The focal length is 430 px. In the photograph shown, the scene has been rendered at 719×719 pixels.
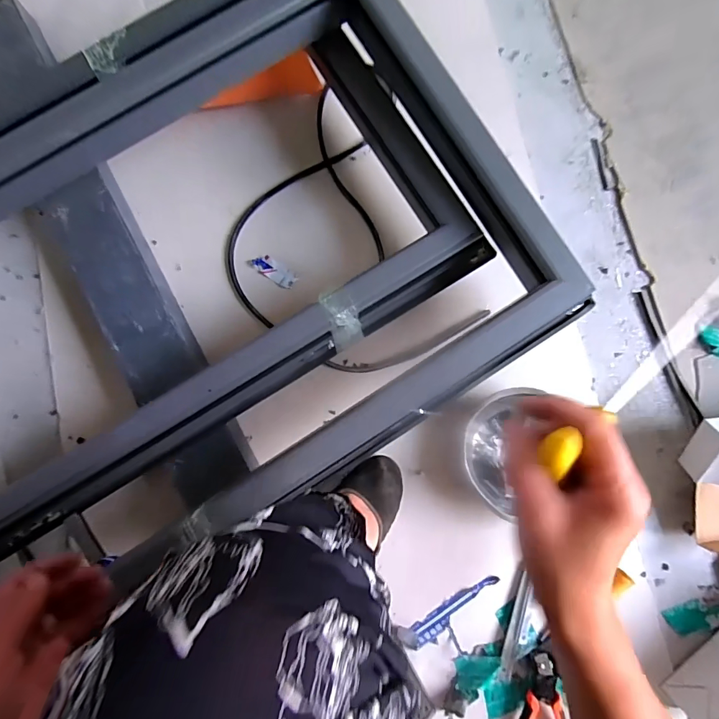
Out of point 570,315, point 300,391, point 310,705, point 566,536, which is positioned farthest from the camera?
point 300,391

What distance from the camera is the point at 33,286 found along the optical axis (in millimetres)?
725

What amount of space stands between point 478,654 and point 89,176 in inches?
35.73

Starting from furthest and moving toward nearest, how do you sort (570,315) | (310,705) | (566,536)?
(570,315) → (566,536) → (310,705)

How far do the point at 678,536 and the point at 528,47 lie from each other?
82.8cm

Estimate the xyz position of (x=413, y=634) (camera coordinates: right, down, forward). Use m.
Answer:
(0.077, 0.396, 0.625)

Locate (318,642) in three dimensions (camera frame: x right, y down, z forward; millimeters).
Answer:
(-14, 98, 151)

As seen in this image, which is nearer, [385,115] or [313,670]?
[313,670]

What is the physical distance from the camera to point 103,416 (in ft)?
2.192

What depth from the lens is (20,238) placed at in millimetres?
721

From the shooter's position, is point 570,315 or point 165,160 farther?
point 165,160

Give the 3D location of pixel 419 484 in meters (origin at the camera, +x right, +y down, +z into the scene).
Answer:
(0.091, 0.190, 0.658)

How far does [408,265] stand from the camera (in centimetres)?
56.2

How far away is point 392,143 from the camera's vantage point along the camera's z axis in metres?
0.585

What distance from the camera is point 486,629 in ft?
2.062

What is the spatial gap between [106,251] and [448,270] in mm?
501

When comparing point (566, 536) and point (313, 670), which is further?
point (566, 536)

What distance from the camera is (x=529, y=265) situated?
55.5 cm

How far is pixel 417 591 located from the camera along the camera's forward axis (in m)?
0.640

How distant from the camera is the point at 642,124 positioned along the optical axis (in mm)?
735

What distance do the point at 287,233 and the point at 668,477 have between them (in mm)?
700

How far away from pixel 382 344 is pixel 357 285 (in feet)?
0.516

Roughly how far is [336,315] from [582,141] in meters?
0.538
